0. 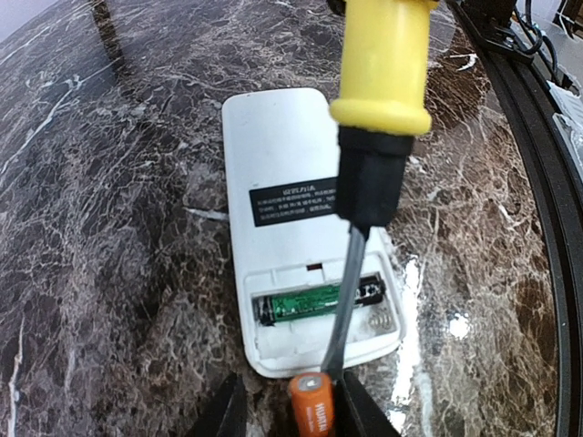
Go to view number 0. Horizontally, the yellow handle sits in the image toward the right.
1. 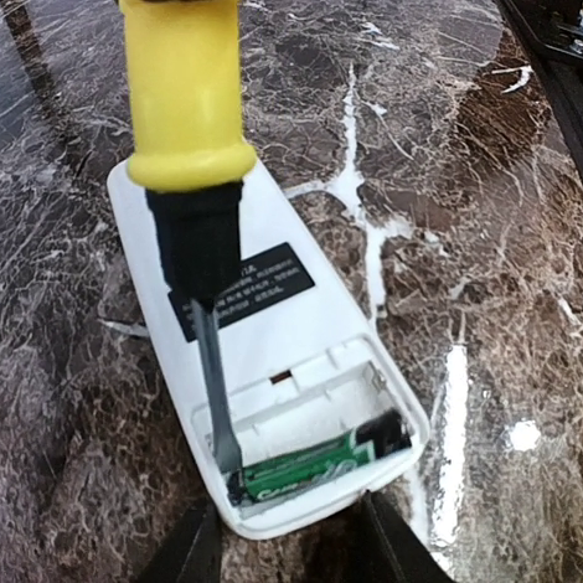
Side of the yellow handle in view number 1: left.
